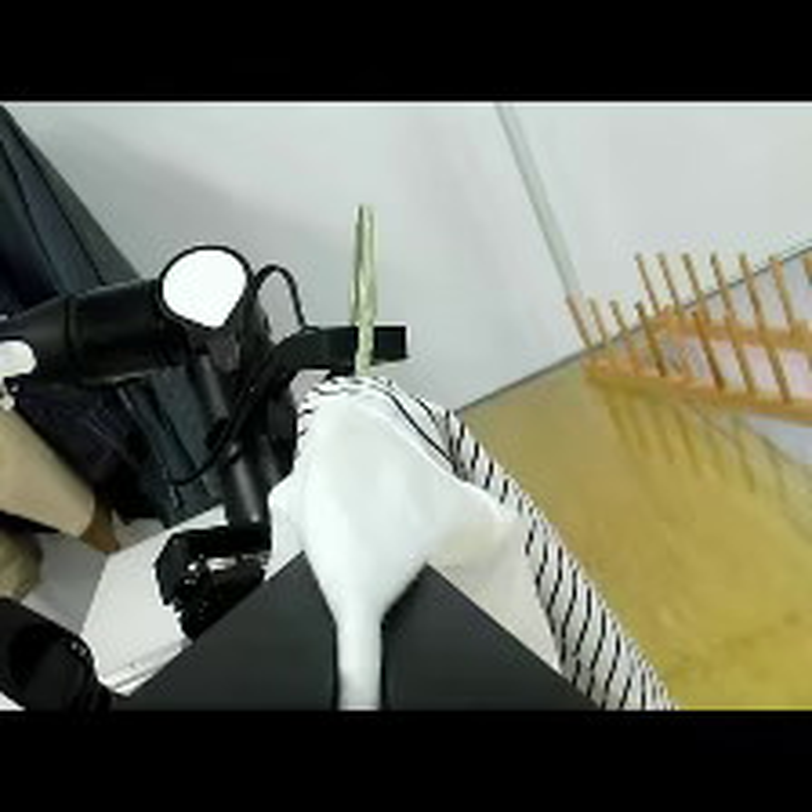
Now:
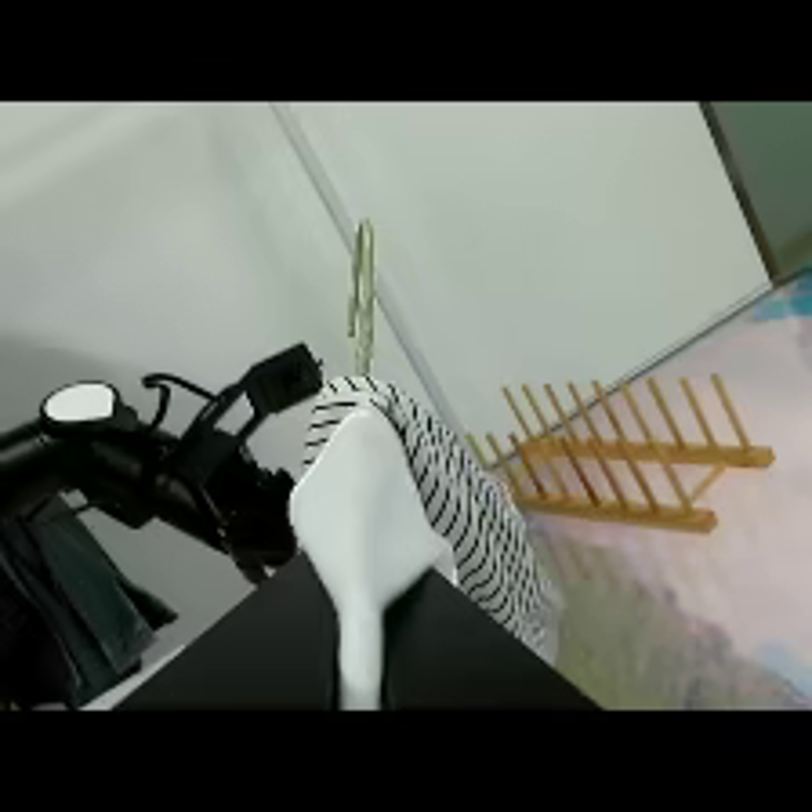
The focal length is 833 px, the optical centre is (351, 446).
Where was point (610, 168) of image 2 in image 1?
out of view
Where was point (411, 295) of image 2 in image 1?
[551, 144]
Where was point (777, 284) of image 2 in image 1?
out of view
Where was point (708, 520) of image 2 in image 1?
out of view
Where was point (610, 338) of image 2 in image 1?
[770, 211]
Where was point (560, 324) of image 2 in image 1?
[714, 190]
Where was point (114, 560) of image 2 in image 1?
hidden
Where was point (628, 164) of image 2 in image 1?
out of view
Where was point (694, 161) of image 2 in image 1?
out of view
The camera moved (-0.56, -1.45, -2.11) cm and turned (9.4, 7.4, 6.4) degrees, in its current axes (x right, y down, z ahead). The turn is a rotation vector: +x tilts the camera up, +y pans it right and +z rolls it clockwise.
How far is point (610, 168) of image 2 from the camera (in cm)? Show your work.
Same point in image 1: out of view, so can't triangulate
Depth by eye ≈ 115.9 cm
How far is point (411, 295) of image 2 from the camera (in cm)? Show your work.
Same point in image 1: (551, 144)
Lens distortion: small
Without the rotation = (551, 144) rotated by (-9.4, -7.4, -6.4) degrees = (409, 282)
Disparity in y = 282 - 295 = -13 px
Pixels from centre = 282 - 446 = -164 px
Depth = (focal length * move down - pixels from centre * move ahead) / disparity = (833 * (-1.45) - (-164) * (-2.11)) / (-13) = (-1207.85 - 346.04) / (-13) = -1553.89 / (-13) = 119.5 cm
